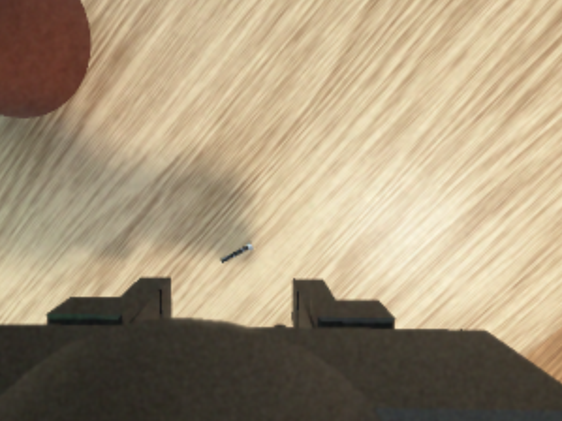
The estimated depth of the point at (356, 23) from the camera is 211 mm.
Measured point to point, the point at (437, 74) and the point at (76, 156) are 200 mm apart.
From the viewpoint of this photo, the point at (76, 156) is 210 mm away.
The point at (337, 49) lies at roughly 212 mm from the camera.
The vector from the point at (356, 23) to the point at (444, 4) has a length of 45 mm.
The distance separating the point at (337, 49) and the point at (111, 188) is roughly 143 mm.
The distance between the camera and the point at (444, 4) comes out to 213 mm.
